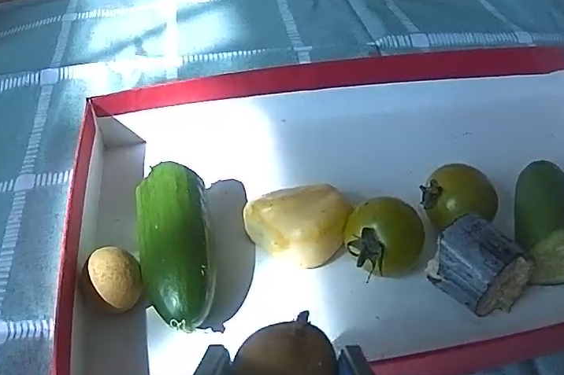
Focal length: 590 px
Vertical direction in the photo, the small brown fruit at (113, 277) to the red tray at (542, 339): down.
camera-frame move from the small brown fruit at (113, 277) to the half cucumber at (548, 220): 0.184m to the right, 0.023m up and 0.008m forward
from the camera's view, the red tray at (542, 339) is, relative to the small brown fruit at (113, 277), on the right.
